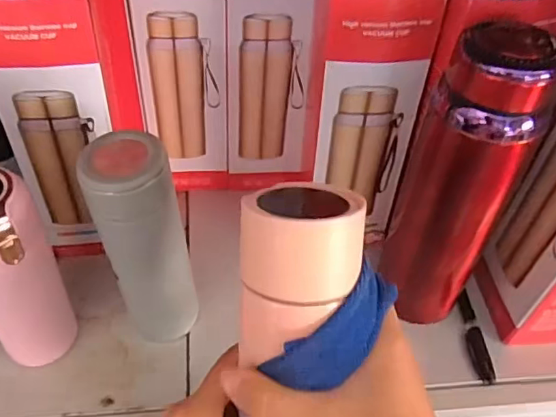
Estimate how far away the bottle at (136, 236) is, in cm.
43.3
